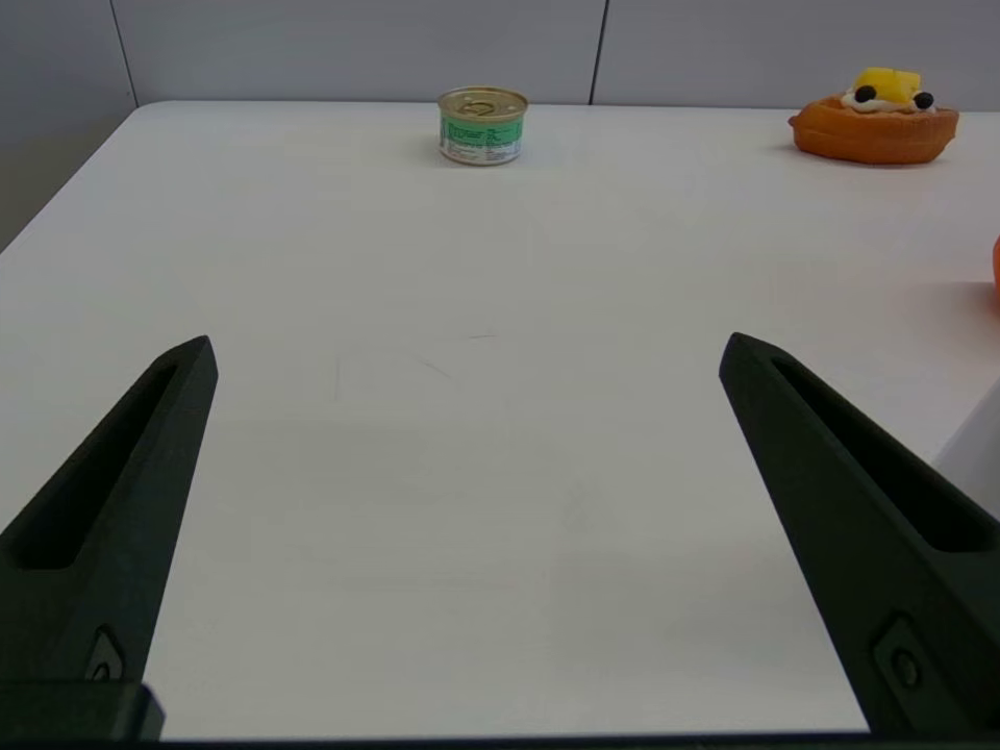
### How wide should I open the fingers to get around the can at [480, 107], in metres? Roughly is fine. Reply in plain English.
The can at [480, 107] has a width of 0.06m.

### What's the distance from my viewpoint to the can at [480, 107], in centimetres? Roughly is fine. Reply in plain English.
The distance from the camera to the can at [480, 107] is 48cm.

